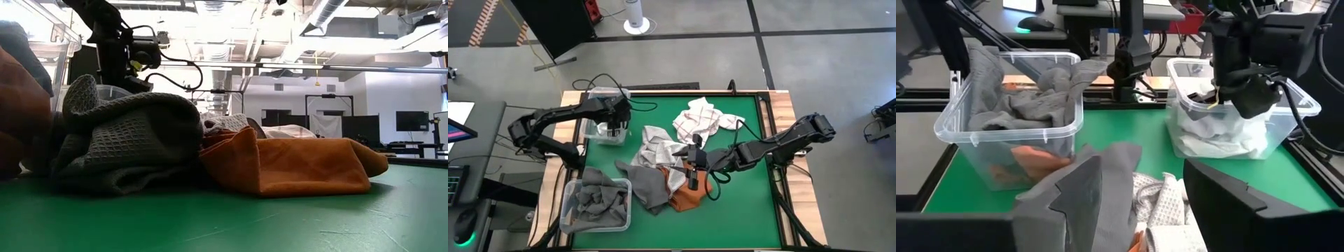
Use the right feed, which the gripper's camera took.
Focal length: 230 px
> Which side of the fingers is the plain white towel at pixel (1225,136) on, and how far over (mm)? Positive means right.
190
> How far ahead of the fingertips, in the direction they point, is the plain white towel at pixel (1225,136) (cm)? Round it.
32
